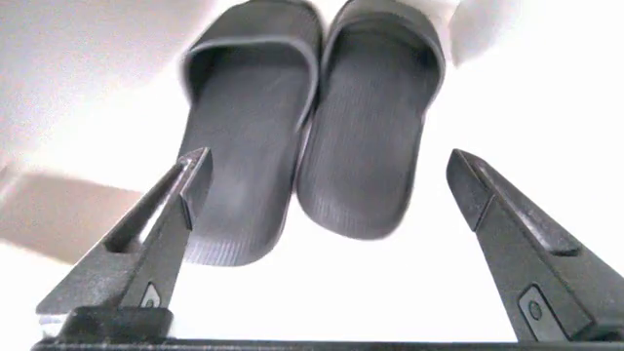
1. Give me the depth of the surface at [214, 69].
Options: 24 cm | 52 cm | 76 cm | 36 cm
24 cm
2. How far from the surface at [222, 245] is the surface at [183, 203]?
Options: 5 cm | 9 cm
9 cm
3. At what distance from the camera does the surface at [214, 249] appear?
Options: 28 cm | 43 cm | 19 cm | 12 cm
19 cm
